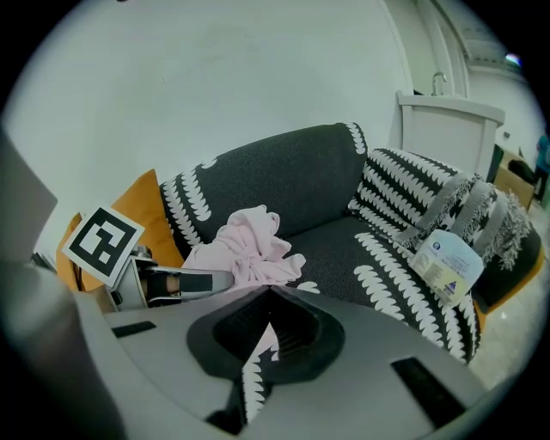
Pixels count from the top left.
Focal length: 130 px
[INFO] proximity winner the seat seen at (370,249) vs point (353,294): point (353,294)
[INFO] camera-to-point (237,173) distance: 12.5 inches
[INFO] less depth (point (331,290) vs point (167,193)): point (331,290)
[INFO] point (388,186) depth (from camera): 11.6 inches
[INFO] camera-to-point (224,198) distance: 12.8 inches
